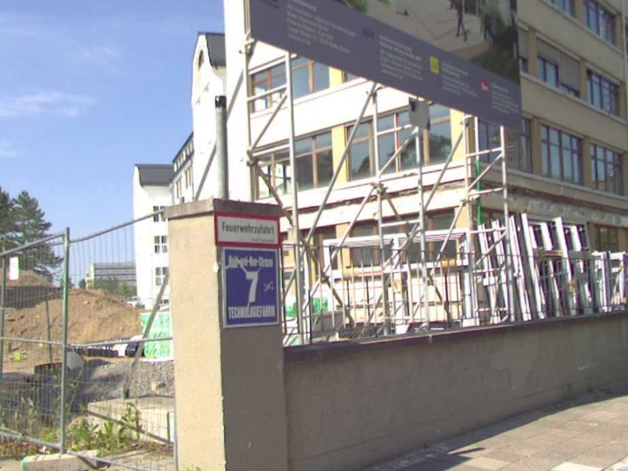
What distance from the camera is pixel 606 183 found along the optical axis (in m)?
37.2

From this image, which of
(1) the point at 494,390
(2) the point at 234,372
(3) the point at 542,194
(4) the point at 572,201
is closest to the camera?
(1) the point at 494,390

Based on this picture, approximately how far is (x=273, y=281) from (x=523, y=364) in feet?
13.2

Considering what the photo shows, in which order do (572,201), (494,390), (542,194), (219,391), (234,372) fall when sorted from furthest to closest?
(572,201)
(542,194)
(234,372)
(219,391)
(494,390)

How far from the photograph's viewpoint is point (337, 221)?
29.8 metres

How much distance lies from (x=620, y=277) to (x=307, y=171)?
93.6 ft

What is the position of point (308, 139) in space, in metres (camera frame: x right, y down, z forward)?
(-0.31, -4.34, 32.53)

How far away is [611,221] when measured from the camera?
36675 millimetres

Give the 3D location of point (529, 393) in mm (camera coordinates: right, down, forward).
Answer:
(2330, 1672, 7447)

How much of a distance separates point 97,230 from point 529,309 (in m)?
4.99

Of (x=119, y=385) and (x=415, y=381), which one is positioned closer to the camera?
(x=415, y=381)

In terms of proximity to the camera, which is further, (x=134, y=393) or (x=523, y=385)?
(x=134, y=393)

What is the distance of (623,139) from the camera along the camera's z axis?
39.1 meters

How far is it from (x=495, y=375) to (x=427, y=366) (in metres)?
1.28

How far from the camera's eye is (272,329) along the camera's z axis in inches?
174

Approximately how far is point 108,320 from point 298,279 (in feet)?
65.8

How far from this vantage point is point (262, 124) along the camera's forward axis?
19.5 feet

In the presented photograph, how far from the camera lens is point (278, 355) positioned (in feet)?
14.5

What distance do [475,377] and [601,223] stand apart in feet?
107

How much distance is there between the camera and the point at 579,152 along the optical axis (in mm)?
34818

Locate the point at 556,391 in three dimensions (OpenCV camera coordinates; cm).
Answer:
(281, 177, 802)

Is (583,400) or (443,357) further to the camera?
(583,400)

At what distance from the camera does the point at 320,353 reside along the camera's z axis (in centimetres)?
484
